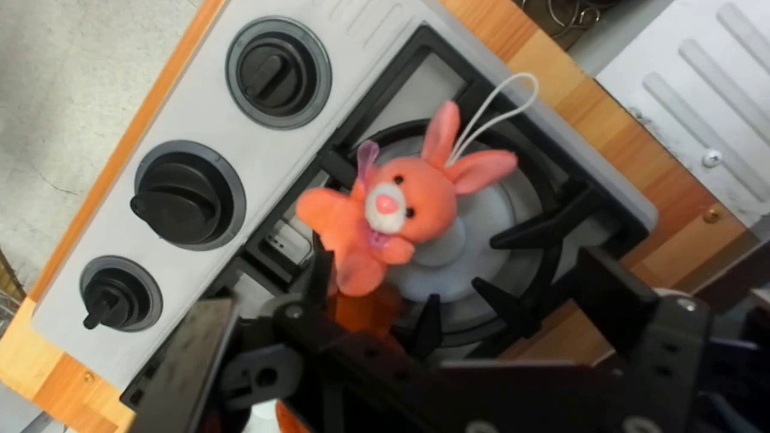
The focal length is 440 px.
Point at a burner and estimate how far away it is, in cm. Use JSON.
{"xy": [476, 246], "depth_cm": 20.6}
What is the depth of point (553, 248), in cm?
19.5
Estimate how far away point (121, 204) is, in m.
0.233
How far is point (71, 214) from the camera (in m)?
0.943
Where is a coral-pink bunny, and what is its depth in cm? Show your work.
Location: (415, 198)
Edges: (359, 147), (435, 238)
Apparent span = sqrt((435 - 359)^2 + (238 - 147)^2) = 119 px
Physical span: about 4.6 cm
Distance from the camera = focal length * physical span / apparent span = 440 * 4.6 / 119 = 17.0 cm
